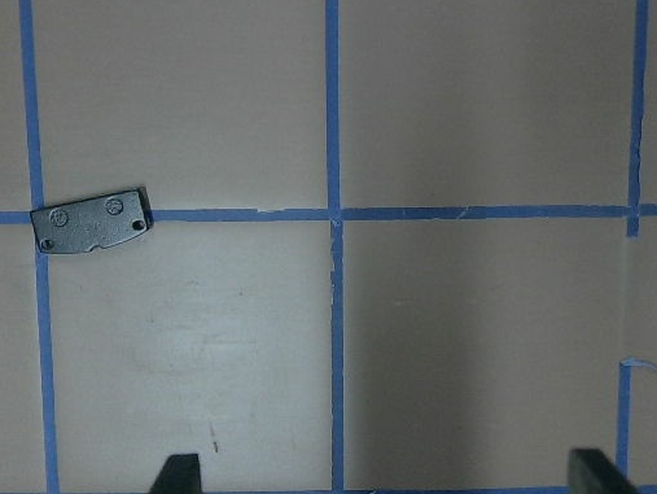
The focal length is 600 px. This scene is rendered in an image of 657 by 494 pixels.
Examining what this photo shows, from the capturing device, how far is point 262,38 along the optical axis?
472mm

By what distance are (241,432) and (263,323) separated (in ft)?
0.312

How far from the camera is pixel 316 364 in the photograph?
19.65 inches

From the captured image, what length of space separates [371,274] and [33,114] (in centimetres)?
29.8

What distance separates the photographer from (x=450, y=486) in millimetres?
509

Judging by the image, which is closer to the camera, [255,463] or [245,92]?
[245,92]

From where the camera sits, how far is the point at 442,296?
1.618 feet

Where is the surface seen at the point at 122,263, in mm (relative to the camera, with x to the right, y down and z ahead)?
(-168, 14, 491)

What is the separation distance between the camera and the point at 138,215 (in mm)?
477

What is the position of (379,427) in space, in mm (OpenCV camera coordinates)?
(42, 151, 504)

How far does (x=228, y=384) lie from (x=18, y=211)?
220mm

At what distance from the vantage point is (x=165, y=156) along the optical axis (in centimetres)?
48.2

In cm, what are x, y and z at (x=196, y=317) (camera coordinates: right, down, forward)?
(-10.9, 5.8, 49.5)

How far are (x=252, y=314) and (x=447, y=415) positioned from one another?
184mm

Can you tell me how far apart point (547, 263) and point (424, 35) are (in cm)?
20.9

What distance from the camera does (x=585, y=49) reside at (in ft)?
1.553

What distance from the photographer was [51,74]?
0.475 m

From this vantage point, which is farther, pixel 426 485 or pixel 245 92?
pixel 426 485

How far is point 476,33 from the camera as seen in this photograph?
0.472 metres

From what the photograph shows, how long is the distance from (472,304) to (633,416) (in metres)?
0.169
